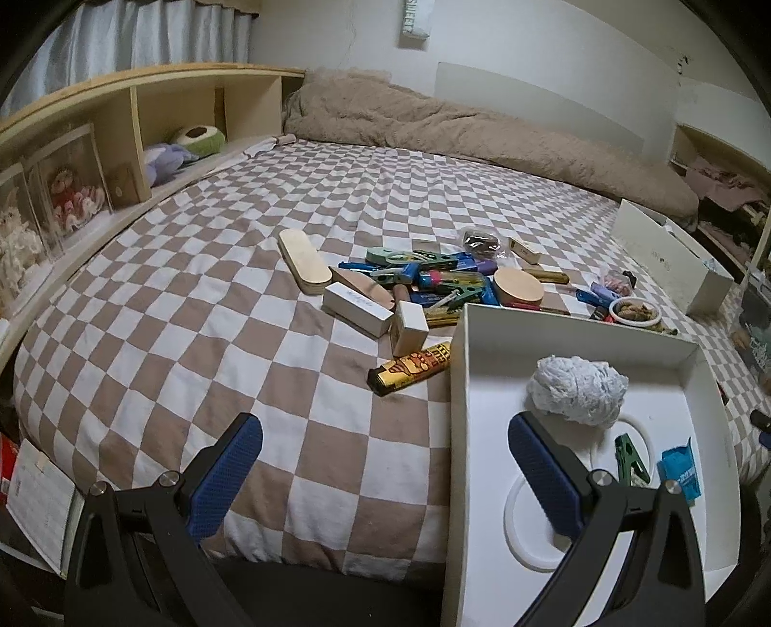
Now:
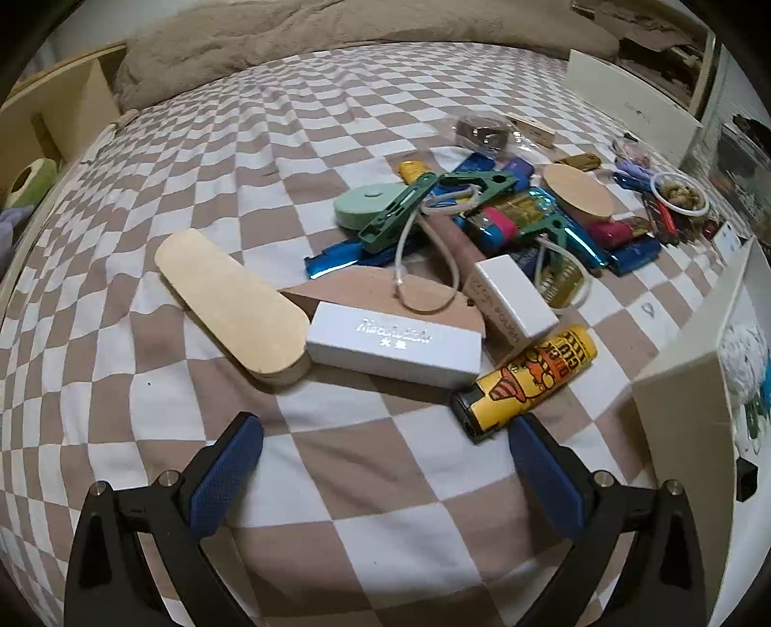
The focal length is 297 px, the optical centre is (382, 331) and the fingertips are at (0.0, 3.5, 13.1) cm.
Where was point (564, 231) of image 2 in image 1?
[473, 293]
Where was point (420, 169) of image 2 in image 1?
[425, 249]
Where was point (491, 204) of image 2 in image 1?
[437, 269]
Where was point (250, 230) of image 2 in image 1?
[327, 245]
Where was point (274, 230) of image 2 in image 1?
[337, 249]
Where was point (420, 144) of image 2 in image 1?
[440, 240]
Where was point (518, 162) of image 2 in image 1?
[488, 262]
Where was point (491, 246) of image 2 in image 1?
[421, 285]
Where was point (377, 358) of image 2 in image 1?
[344, 301]
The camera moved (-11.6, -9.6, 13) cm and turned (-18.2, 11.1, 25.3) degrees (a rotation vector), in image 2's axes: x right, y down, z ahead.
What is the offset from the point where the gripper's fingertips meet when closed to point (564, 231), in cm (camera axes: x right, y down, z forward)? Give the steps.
Same point in image 1: (473, 293)
Lens distortion: too large to triangulate
Estimated depth ~ 14.9 cm
Right of the camera ~ 11.0 cm
Down from the camera ~ -6.1 cm
From the fingertips = (right, down, depth) - fingertips = (11.0, -6.1, 14.9) - (0.0, 3.5, 13.1) = (11.0, -9.6, 1.8) cm
If I closed now, would that point be between the fingertips? no
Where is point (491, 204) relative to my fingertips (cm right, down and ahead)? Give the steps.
Same point in image 1: (437, 269)
Lens distortion: too large to triangulate
Estimated depth ~ 15.3 cm
Right of the camera ~ 6.3 cm
Down from the camera ~ -7.3 cm
From the fingertips = (right, down, depth) - fingertips = (6.3, -7.3, 15.3) - (0.0, 3.5, 13.1) = (6.3, -10.8, 2.2) cm
If I closed now, would that point be between the fingertips? no
